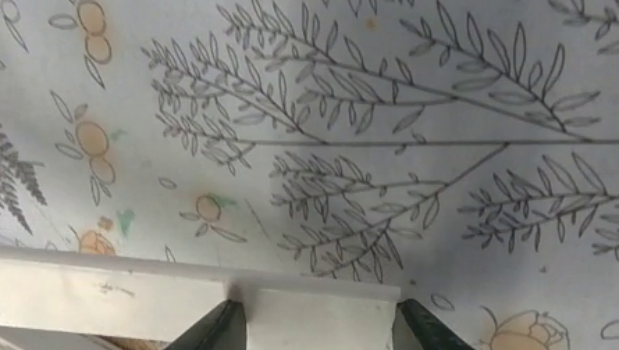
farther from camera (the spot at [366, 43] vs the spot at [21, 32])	The spot at [21, 32]
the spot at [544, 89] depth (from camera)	11.6 cm
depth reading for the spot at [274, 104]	14.6 cm
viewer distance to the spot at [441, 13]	12.0 cm
